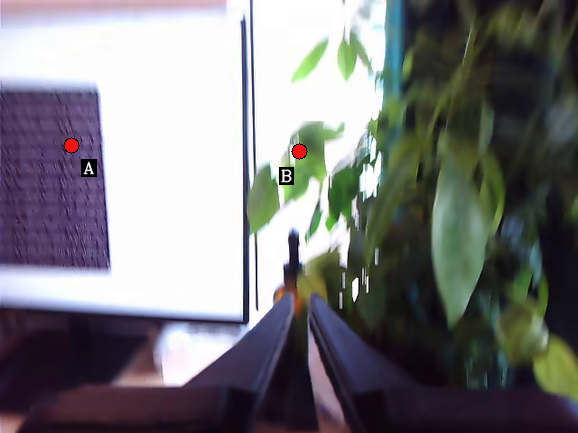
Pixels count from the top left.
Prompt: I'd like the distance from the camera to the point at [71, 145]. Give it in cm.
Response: 43.8 cm

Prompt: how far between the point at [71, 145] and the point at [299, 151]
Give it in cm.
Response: 24.6 cm

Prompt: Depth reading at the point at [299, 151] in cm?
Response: 47.1 cm

